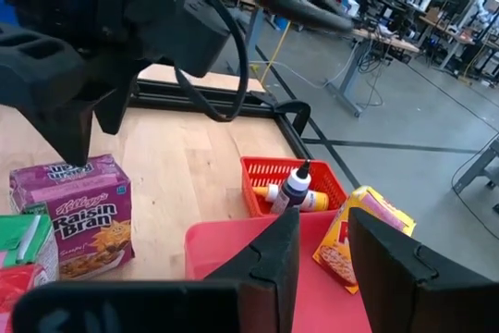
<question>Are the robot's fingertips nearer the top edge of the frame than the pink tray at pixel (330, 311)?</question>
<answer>Yes</answer>
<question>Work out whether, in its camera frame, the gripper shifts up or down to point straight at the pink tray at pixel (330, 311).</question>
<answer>Down</answer>
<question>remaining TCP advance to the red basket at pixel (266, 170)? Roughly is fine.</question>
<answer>0.33 meters</answer>
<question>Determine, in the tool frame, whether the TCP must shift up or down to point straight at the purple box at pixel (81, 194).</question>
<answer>Down</answer>
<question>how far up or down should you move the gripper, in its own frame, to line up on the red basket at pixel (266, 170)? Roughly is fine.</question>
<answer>0.11 meters down</answer>
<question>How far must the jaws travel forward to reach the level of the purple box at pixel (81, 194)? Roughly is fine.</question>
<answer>0.11 meters</answer>
